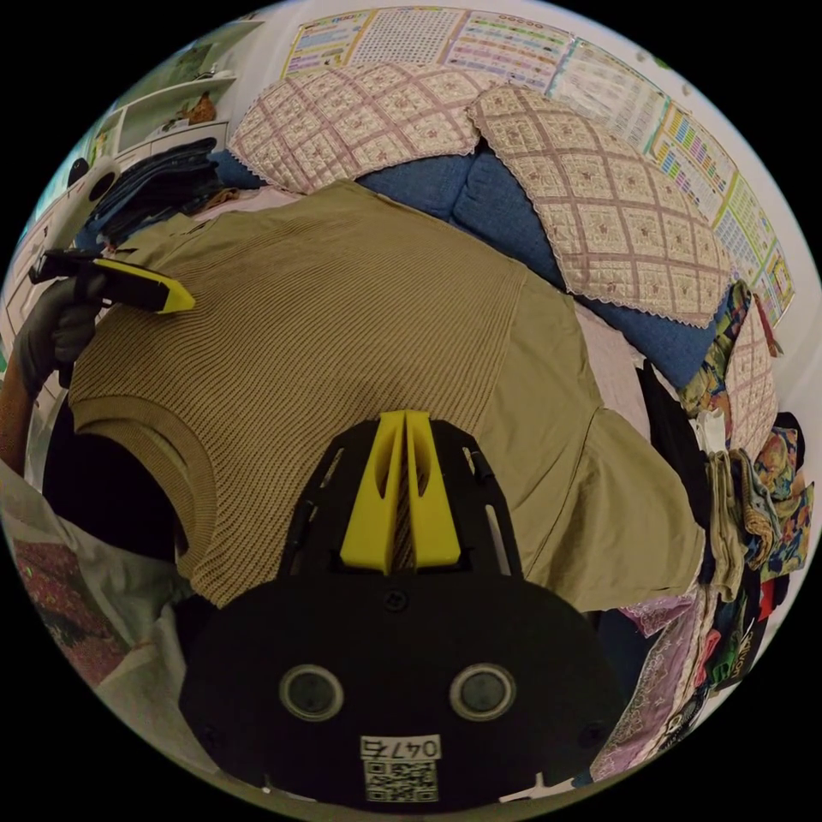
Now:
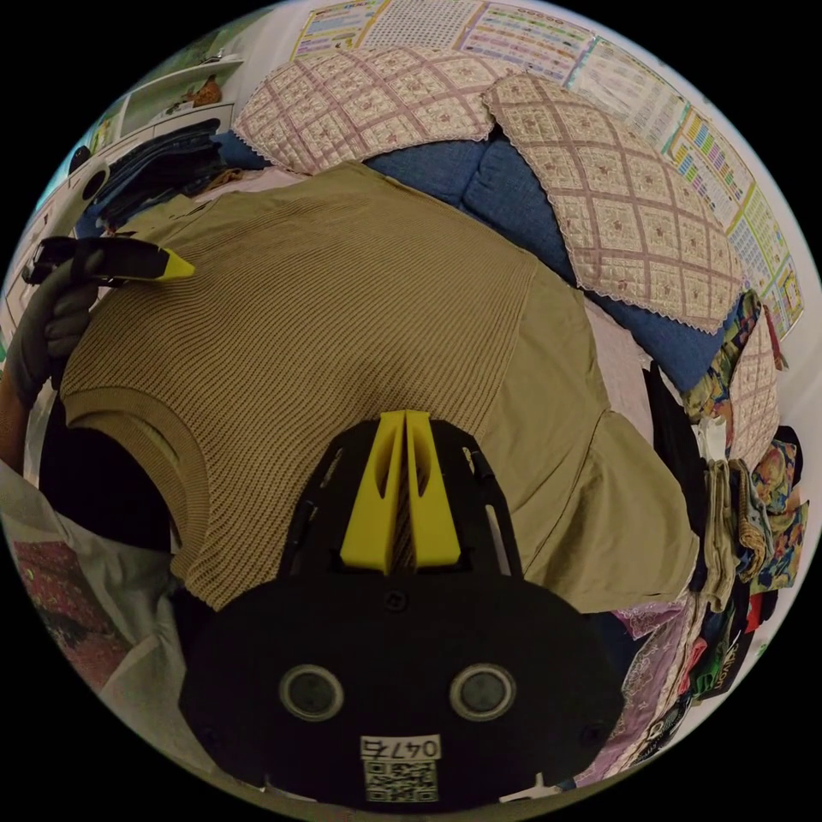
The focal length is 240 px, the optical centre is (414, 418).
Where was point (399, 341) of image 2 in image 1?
[395, 350]
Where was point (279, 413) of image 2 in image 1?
[284, 420]
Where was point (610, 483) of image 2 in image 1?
[607, 477]
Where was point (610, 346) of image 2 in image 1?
[601, 347]
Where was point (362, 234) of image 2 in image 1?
[357, 250]
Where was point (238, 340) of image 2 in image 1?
[243, 352]
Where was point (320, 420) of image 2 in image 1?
[323, 425]
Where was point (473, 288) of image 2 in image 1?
[464, 299]
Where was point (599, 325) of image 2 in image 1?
[590, 328]
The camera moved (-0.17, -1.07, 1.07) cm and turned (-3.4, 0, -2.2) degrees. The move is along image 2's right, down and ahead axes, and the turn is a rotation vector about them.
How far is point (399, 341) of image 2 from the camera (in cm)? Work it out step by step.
Match in image 1: (395, 350)
Lens distortion: small
With the camera's turn undone = (395, 350) rotated by (3.4, 0, 2.2) degrees = (398, 334)
Shift in y = 334 - 341 = -7 px, too small to triangulate
Estimated depth ≈ 25.1 cm
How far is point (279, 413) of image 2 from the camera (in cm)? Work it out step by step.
Match in image 1: (284, 420)
Lens distortion: too large to triangulate
Estimated depth ≈ 18.7 cm
